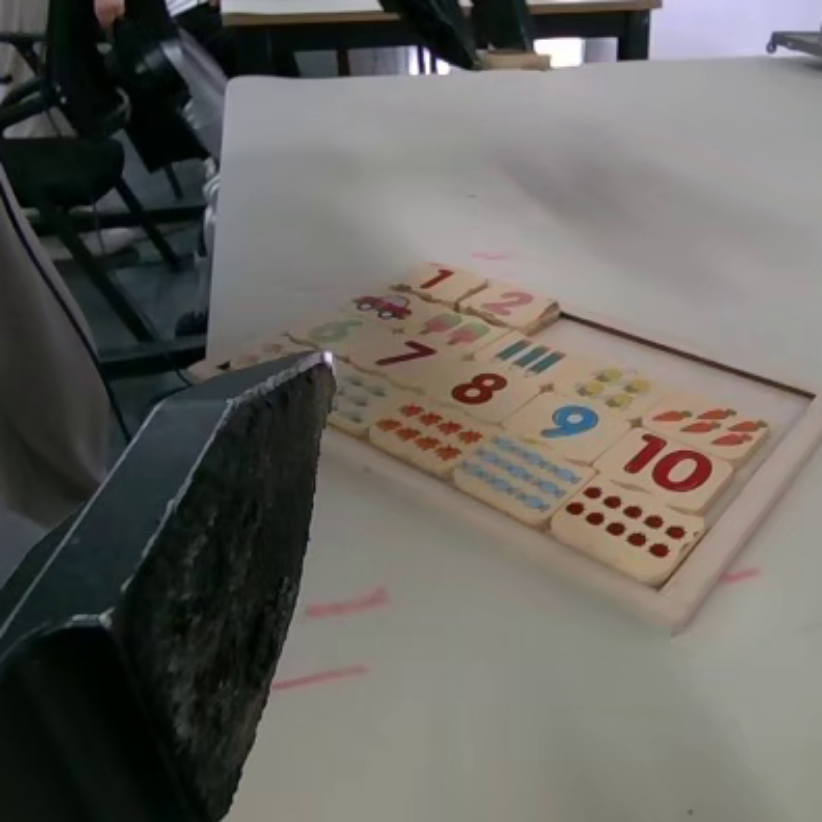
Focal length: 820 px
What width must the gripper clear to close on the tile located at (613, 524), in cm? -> 3.5 centimetres.
